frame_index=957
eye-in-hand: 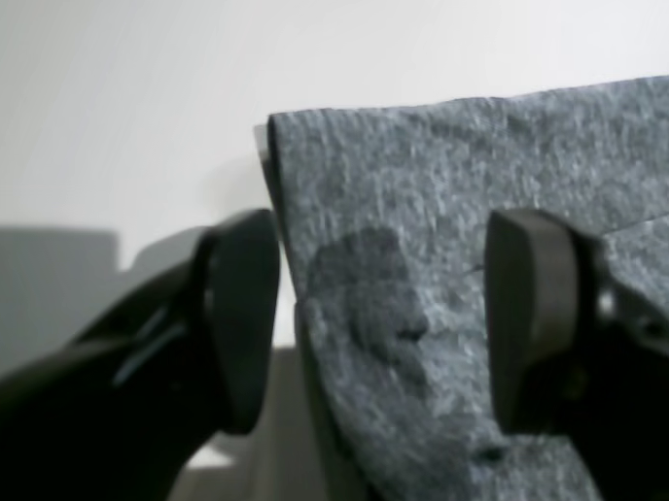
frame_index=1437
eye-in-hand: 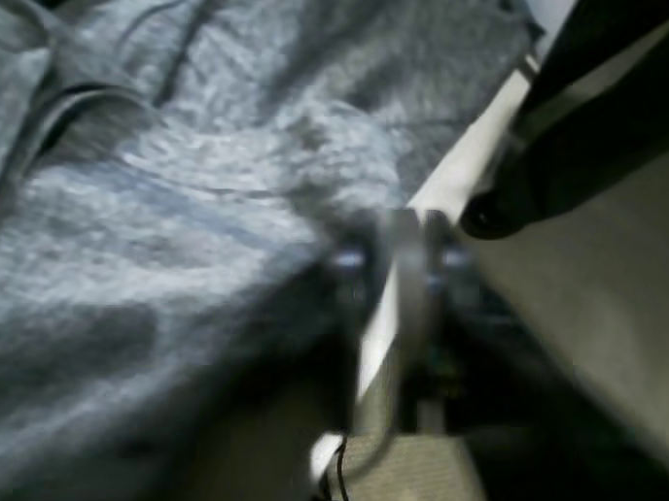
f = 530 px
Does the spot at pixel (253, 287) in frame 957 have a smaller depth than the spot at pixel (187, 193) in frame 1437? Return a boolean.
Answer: true
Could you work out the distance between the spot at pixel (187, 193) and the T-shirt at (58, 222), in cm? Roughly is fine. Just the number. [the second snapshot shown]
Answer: 4
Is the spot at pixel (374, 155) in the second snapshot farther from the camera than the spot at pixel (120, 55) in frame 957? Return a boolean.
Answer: true
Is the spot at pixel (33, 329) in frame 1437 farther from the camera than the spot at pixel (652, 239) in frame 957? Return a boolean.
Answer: false
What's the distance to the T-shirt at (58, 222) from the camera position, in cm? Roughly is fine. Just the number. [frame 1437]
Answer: 16
